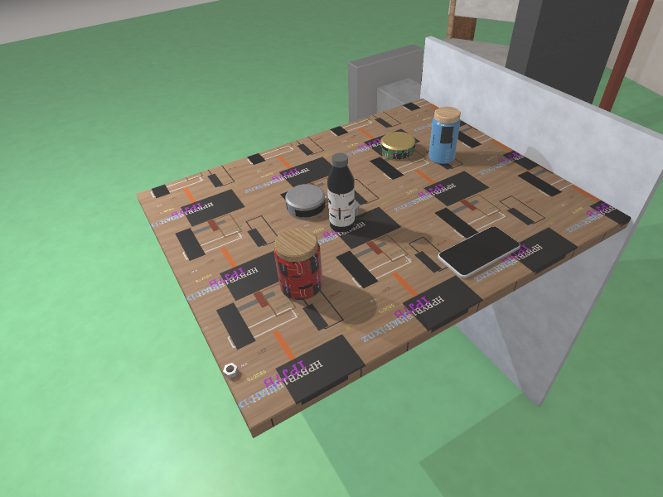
How far does the camera sit from the can at (397, 146) in mm?
Answer: 1122
Please tell me the depth of the jar at (444, 135) as seen from the camera. (Unit: mm)
Answer: 1061
Is the bottle at (341, 195) less than 2000 mm out from the lens? (yes/no)
Answer: yes
Distance from camera to the surface at (402, 139) minus distance to the surface at (319, 287): what is it in mm?
Answer: 319
Looking at this photo, what's the depth of the surface at (369, 191) in mm?
Answer: 1051
Roughly how much farther back than the surface at (662, 456) is the surface at (79, 201) in mm?
Answer: 1040
Is the surface at (631, 45) nearer to the camera than the surface at (496, 248), or the other way round?
Answer: surface at (496, 248)
How much is the distance from the surface at (631, 45) to the can at (397, 146) in mm?
Answer: 1810
